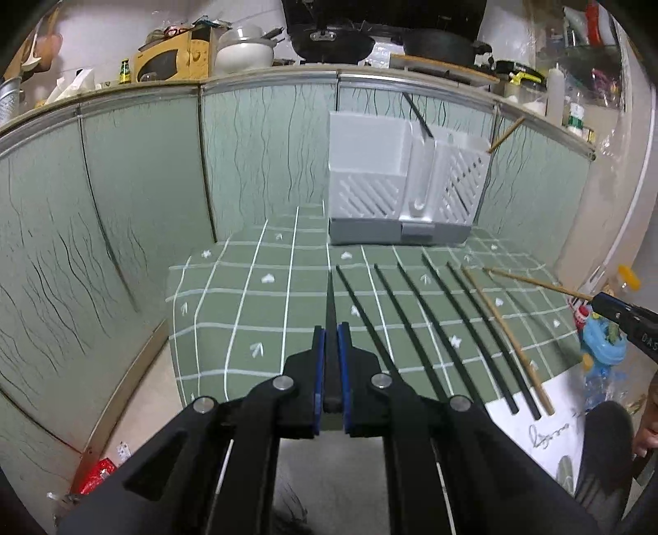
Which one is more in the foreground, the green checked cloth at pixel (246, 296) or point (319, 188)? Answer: the green checked cloth at pixel (246, 296)
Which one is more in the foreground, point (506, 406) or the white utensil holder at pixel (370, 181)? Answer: point (506, 406)
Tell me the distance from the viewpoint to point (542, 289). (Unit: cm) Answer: 30.1 cm
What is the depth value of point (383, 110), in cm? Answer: 56.3 cm
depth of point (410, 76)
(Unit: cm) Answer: 49.0 cm
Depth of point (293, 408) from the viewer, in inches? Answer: 2.7 in
